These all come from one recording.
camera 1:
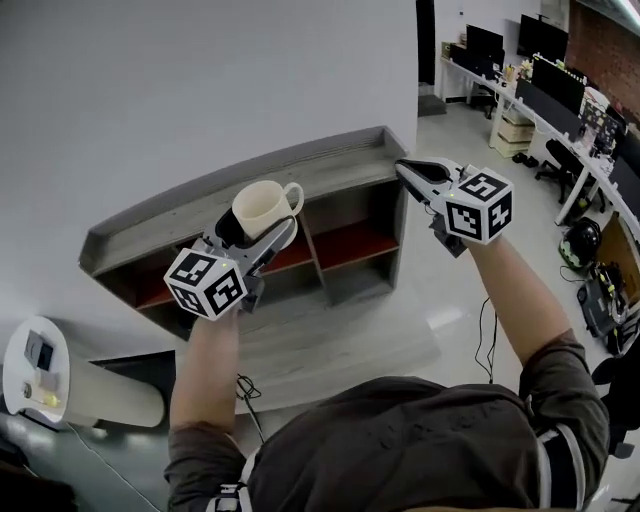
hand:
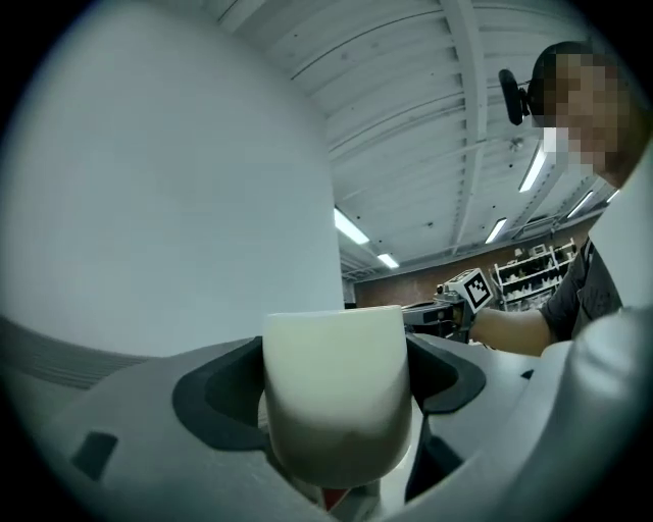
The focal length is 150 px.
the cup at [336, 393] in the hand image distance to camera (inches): 2.2
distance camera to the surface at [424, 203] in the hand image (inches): 88.9
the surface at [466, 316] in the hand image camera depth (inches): 8.6
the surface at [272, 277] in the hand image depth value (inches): 13.4
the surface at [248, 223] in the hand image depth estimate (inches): 12.7
